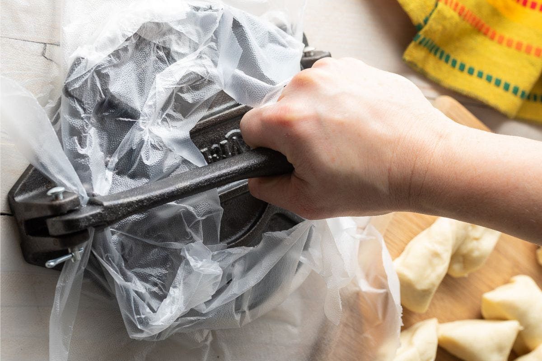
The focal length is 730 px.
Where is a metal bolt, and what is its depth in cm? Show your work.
Location: (65, 257)
Opposite edges: (45, 266), (84, 250)
Span in the image = sqrt((84 - 45)**2 + (266 - 250)**2) = 42 px
True span ~ 2.8 cm
Distance = focal length * true span / span in the image = 730 * 2.8 / 42 = 48.7 cm
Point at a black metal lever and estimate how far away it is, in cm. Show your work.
Location: (170, 191)
Opposite edges: (49, 228), (282, 156)
Span in the image = sqrt((282 - 49)**2 + (228 - 156)**2) = 244 px
True span ~ 15.6 cm
Distance = focal length * true span / span in the image = 730 * 15.6 / 244 = 46.7 cm
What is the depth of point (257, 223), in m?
0.562
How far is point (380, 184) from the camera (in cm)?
49.5
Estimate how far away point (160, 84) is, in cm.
51.0
